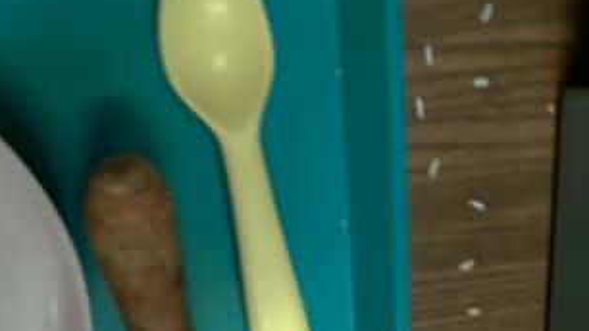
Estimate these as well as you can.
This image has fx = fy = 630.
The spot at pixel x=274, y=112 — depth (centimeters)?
20.6 cm
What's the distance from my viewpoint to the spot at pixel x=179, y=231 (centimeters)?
20.6 cm
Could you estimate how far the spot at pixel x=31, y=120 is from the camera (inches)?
7.2 in
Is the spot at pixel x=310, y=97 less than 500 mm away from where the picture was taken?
Yes
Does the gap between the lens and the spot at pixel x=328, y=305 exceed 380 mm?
No
